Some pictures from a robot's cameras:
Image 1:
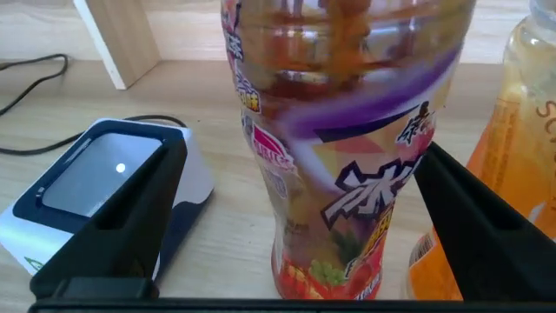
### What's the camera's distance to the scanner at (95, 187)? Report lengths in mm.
180 mm

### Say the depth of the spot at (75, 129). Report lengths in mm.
352 mm

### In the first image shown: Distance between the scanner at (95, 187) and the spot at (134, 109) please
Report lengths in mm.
222 mm

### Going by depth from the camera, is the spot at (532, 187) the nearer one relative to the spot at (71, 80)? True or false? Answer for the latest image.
true

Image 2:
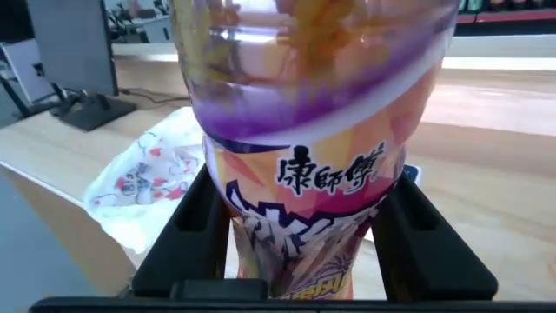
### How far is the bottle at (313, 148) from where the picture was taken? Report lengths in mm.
66 mm

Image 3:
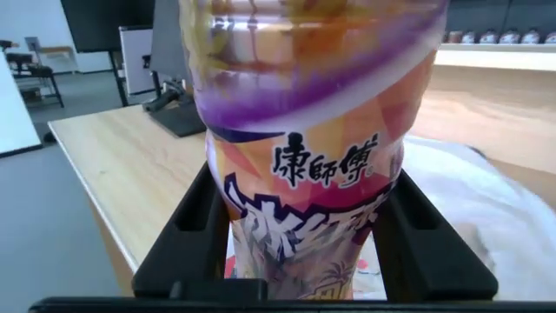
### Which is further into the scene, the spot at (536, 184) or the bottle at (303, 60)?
the spot at (536, 184)

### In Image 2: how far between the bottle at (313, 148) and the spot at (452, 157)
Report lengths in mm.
545 mm

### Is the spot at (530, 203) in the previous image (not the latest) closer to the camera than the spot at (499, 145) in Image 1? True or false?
false

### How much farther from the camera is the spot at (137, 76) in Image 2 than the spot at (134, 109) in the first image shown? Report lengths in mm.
652 mm

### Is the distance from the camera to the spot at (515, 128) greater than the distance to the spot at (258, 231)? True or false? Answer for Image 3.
true

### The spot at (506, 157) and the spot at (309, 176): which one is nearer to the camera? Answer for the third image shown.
the spot at (309, 176)

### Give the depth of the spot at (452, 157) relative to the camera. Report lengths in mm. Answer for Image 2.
516 mm

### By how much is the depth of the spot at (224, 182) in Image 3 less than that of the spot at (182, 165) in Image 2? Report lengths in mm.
525 mm

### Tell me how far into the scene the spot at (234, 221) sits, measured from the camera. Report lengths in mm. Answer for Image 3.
95 mm

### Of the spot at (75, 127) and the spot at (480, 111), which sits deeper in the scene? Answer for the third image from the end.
the spot at (75, 127)

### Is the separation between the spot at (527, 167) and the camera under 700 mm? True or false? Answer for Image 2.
true

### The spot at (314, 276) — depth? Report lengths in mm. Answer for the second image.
99 mm

